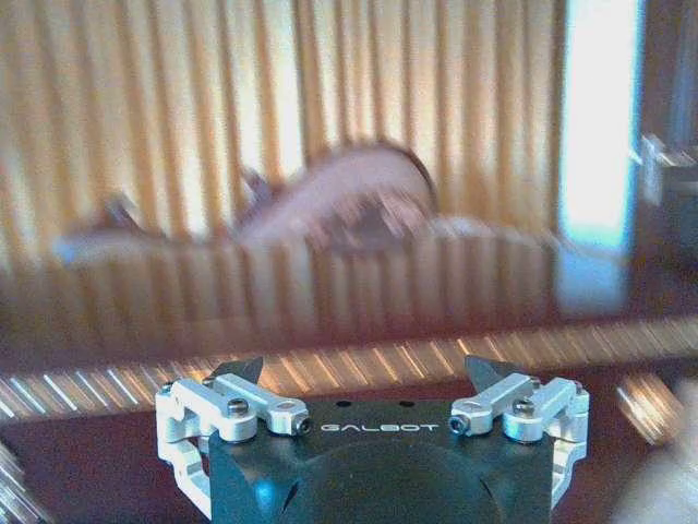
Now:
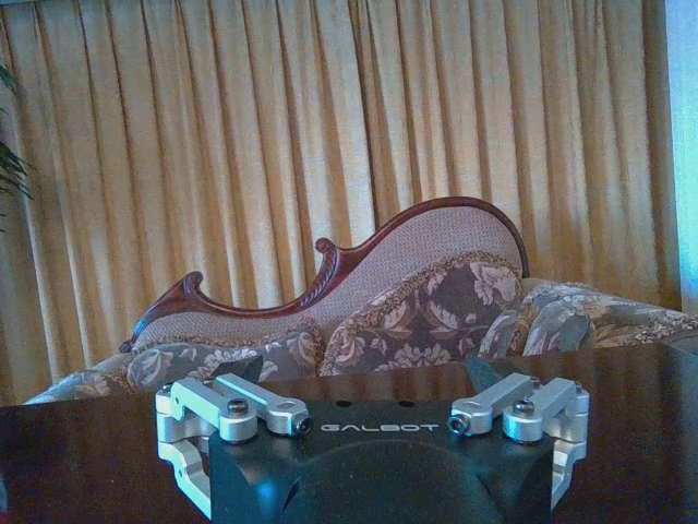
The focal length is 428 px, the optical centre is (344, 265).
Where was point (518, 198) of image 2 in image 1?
[435, 147]
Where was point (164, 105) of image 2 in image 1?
[88, 27]
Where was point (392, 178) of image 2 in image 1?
[322, 123]
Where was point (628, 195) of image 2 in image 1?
[532, 154]
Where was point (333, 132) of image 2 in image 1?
[266, 73]
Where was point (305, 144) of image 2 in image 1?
[239, 83]
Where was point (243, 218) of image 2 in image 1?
[175, 154]
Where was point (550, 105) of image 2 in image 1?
[471, 64]
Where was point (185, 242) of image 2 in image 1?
[114, 175]
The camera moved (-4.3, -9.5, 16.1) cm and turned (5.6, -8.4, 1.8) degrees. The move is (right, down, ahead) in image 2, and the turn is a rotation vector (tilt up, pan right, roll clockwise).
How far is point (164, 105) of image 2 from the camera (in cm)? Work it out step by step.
Same point in image 1: (88, 27)
Lens distortion: small
With the camera's turn undone = (88, 27) rotated by (-5.6, 8.4, -1.8) degrees = (170, 100)
Shift in x = 170 - 164 = 6 px, too small to triangulate
Estimated depth: about 223.3 cm
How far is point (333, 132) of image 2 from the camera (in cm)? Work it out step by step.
Same point in image 1: (266, 73)
Lens distortion: small
With the camera's turn undone = (266, 73) rotated by (-5.6, 8.4, -1.8) degrees = (326, 125)
Shift in x = 326 - 333 = -7 px, too small to triangulate
Estimated depth: about 222.6 cm
